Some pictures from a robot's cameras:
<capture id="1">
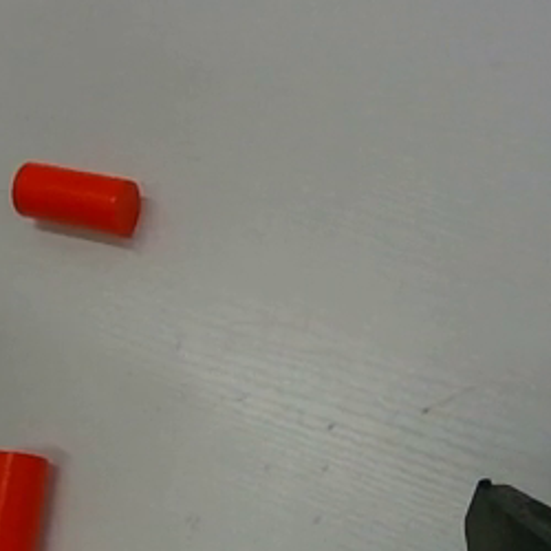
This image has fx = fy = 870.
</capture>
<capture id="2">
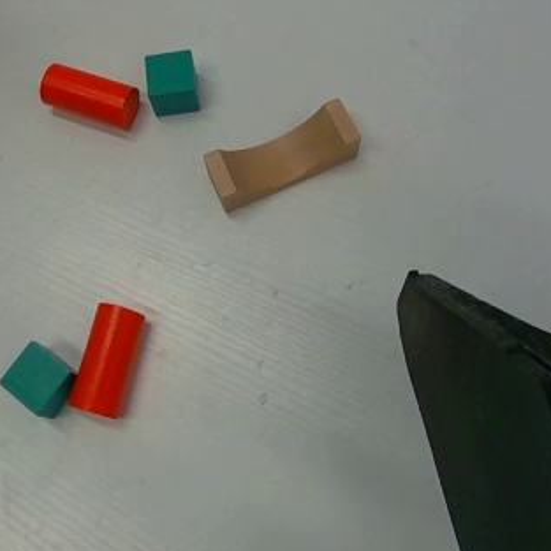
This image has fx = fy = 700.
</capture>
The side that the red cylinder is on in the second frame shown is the left.
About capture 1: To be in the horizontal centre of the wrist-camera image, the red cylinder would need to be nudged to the right.
